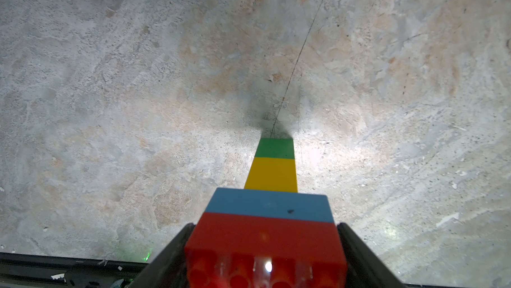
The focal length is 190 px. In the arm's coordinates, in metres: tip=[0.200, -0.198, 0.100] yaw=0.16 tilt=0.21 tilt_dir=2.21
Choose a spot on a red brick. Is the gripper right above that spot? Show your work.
Red brick: pixel (264, 239)
Where the gripper would land: (266, 230)
Error right in the picture: about 0.001 m
Error up in the picture: about 0.012 m (as if seen from straight overhead; perspective puts the point's pixel below the landing spot)
Picture right, in the arm's axes = (cos(yaw), sin(yaw)) = (cos(0.16), sin(0.16)) = (0.987, 0.159)
Picture up, in the arm's axes = (-sin(yaw), cos(yaw)) = (-0.159, 0.987)
Move = error right * picture right + error up * picture up = 0.001 * (0.987, 0.159) + 0.012 * (-0.159, 0.987) = (-0.001, 0.012) m
New position = tip + move = (0.200, -0.198) + (-0.001, 0.012) = (0.199, -0.186) m
Length of the move = sqrt((-0.001)^2 + 0.012^2) = 0.012 m
Lined up (within 0.02 m)? 0.012 < 0.02, so yes
